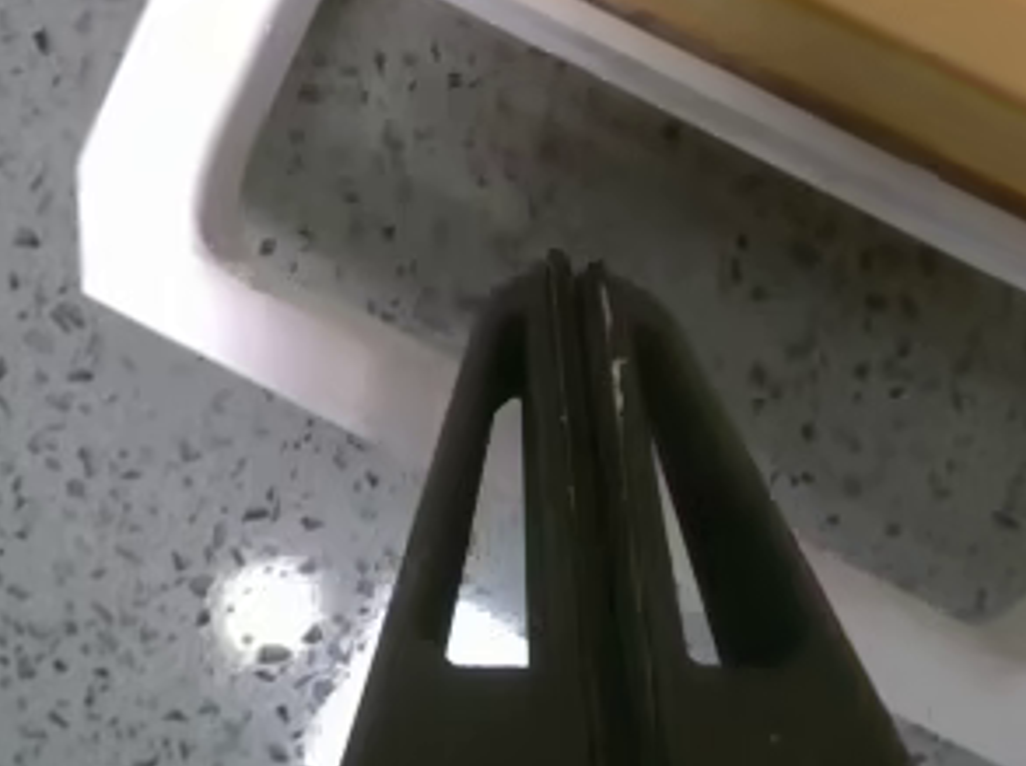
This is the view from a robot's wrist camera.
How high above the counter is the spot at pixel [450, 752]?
Its height is 10.5 cm.
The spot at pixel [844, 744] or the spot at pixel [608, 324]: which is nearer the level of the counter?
It's the spot at pixel [608, 324].
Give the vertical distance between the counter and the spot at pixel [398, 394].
Its height is 4.2 cm.
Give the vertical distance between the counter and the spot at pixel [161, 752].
Its height is 0.0 cm.
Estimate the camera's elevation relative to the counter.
The camera is at 17.5 cm.
